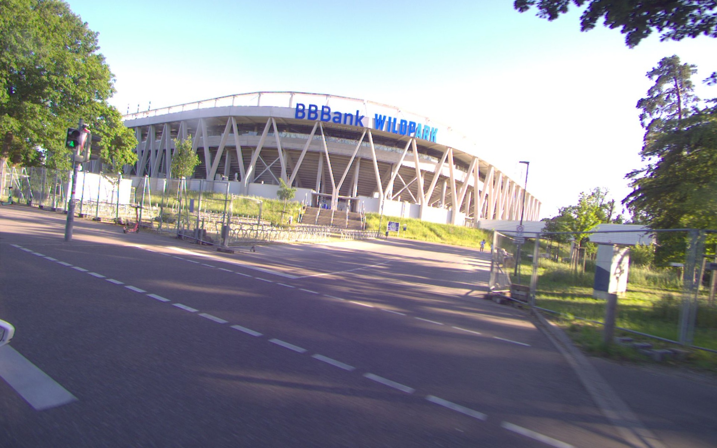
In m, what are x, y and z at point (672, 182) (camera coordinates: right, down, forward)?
(15.23, -2.44, 17.99)

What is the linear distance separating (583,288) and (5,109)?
44.8 metres

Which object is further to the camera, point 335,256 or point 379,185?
point 379,185

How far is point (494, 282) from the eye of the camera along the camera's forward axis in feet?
40.4

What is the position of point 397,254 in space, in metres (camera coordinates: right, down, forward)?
(2.61, 1.37, 25.93)

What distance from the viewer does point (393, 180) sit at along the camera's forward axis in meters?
77.0

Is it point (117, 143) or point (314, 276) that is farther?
point (117, 143)

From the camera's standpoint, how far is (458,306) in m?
8.86

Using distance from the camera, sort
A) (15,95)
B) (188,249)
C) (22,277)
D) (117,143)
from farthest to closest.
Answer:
1. (117,143)
2. (15,95)
3. (188,249)
4. (22,277)

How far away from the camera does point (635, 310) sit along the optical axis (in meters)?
11.1

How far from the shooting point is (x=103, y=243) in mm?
11832

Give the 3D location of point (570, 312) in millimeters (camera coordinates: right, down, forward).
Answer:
(4988, 1795, 8742)

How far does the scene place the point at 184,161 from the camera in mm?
26988

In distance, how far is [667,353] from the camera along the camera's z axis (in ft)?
17.8

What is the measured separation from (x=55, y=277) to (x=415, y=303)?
273 inches

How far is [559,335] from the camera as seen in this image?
22.1 feet

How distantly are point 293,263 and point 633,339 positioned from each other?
10575 mm

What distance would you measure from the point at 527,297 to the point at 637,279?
19403 millimetres

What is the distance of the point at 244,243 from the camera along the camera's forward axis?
19.2 meters

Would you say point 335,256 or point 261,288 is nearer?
point 261,288

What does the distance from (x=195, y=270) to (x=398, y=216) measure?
66732 mm

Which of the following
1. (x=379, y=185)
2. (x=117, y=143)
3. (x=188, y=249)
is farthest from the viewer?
(x=379, y=185)

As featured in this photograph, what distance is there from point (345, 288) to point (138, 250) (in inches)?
260
